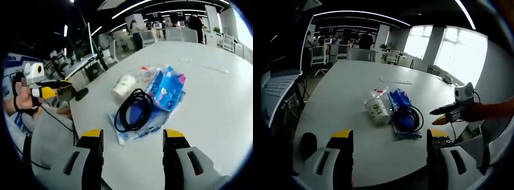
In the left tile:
Prompt: Distance from the paper cup located at (123, 85) to the blue packet located at (167, 89)?
Response: 5.5 inches

Prompt: In this picture, how far from the camera is the blue packet located at (167, 89)?
Response: 8.7 inches

Prompt: which is nearer, point (189, 48) or the paper cup located at (123, 85)
Response: the paper cup located at (123, 85)

Prompt: Straight-line distance, point (189, 48) to point (176, 45)?
Response: 6.0 inches

Prompt: Is point (176, 45) out past 10 inches from the camera?
Response: yes

Prompt: Which one is closer up, point (150, 130) or point (71, 133)?
Response: point (150, 130)

